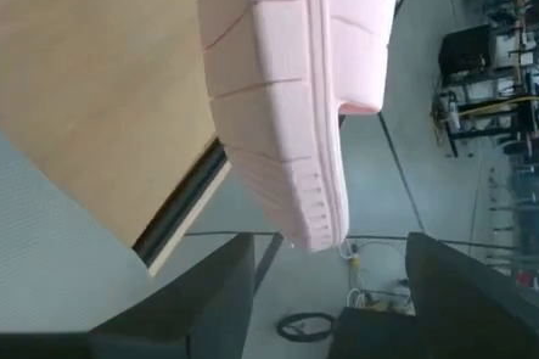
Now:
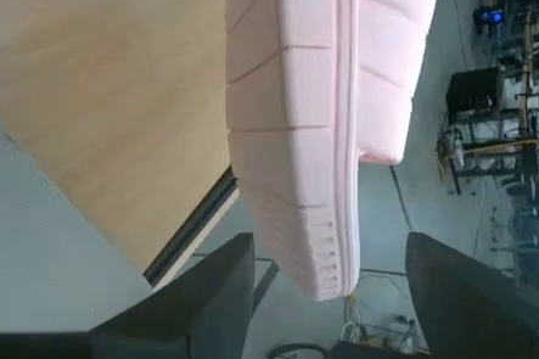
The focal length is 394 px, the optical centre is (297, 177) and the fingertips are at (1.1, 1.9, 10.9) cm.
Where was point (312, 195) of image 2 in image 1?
[295, 148]
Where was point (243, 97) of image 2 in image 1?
[221, 61]
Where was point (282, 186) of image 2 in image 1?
[266, 143]
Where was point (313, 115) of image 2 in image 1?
[288, 67]
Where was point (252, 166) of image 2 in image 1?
[236, 128]
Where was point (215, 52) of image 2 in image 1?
[188, 21]
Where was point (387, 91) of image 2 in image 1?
[361, 39]
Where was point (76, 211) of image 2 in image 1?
[55, 189]
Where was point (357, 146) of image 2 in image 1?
[335, 96]
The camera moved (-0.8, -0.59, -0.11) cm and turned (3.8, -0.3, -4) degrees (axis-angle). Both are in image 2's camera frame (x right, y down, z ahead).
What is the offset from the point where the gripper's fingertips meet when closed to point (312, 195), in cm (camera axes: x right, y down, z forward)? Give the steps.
In image 1: (295, 148)
Lens distortion: small
Corrected for the turn = (295, 148) rotated by (-3.8, 0.3, 4) degrees = (298, 174)
Shift in y = 174 - 195 = -21 px
Pixels from centre = 174 - 177 = -3 px
Depth = (focal length × move down - pixels from centre × move ahead) / shift = (394 × (-0.59) - (-3) × (-0.11)) / (-21) = (-232.46 - 0.33) / (-21) = -232.79 / (-21) = 11.1 cm
Right of the camera = (x - centre x) × depth / focal length = (312 - 297) × 11.1 / 394 = 0.4 cm
Down from the camera = (y - centre y) × depth / focal length = (195 - 177) × 11.1 / 394 = 0.5 cm
From the fingertips = (right, down, depth) - fingertips = (0.4, 0.5, 11.1) - (1.1, 1.9, 10.9) = (-0.7, -1.4, 0.2) cm
If I closed now, would that point be between the fingertips? maybe
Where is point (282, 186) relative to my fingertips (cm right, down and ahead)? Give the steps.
In image 1: (266, 143)
Lens distortion: small
Corrected for the turn = (266, 143) rotated by (-3.8, 0.3, 4) degrees = (270, 167)
Shift in y = 167 - 186 = -19 px
Pixels from centre = 167 - 177 = -10 px
Depth = (focal length × move down - pixels from centre × move ahead) / shift = (394 × (-0.59) - (-10) × (-0.11)) / (-19) = (-232.46 - 1.1) / (-19) = -233.56 / (-19) = 12.3 cm
Right of the camera = (x - centre x) × depth / focal length = (282 - 297) × 12.3 / 394 = -0.5 cm
Down from the camera = (y - centre y) × depth / focal length = (186 - 177) × 12.3 / 394 = 0.3 cm
From the fingertips = (right, down, depth) - fingertips = (-0.5, 0.3, 12.3) - (1.1, 1.9, 10.9) = (-1.6, -1.6, 1.4) cm
If I closed now, would that point be between the fingertips? no
